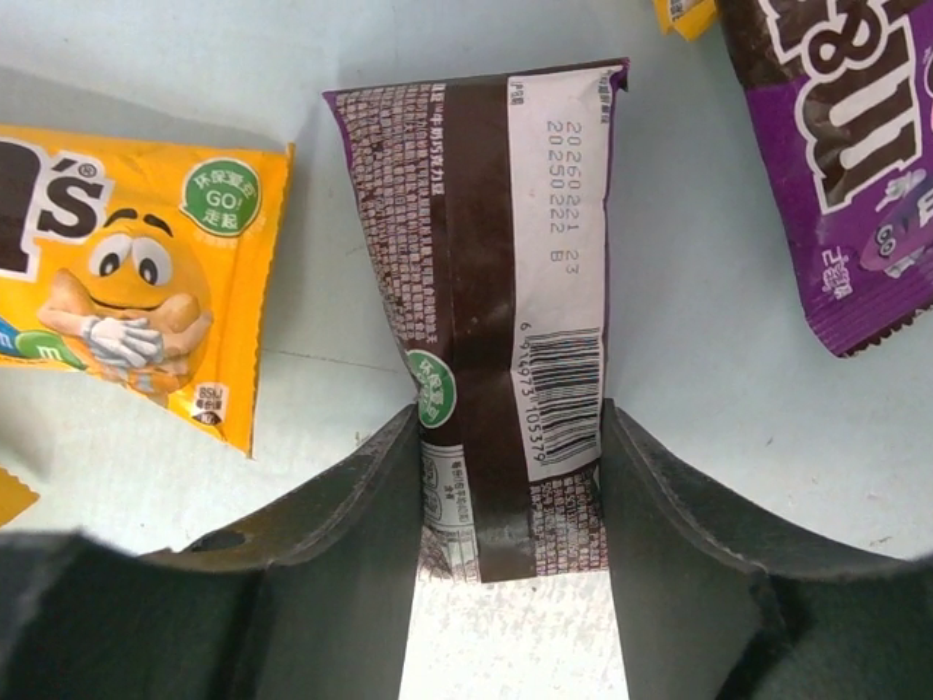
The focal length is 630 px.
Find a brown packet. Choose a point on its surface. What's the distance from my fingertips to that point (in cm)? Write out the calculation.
Where the fingertips would meet: at (513, 421), depth ≈ 14.9 cm
Brown packet: at (477, 152), depth ≈ 12.0 cm
Ahead = object depth − fingertip depth = 12.0 − 14.9 = -2.9 cm
Right of the fingertips ≈ -0.7 cm
Down from the fingertips ≈ -5.5 cm
Distance = √(ahead² + right² + down²) = √((-2.9)² + (-0.7)² + (-5.5)²) = 6.3 cm
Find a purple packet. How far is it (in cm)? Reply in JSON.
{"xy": [911, 193], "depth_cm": 13.4}
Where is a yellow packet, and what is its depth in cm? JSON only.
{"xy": [88, 241], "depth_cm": 12.0}
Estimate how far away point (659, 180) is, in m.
0.145
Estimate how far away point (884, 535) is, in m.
0.168
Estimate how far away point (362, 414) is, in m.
0.154
